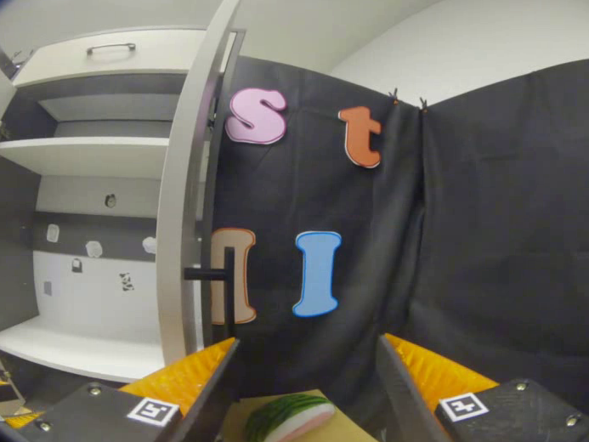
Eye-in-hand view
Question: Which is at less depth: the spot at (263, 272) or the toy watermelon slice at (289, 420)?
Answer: The toy watermelon slice at (289, 420).

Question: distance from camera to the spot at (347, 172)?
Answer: 0.888 m.

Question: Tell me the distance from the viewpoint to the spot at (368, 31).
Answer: 1.493 m.

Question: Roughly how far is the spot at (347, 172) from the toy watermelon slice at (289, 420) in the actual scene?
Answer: 0.854 m.

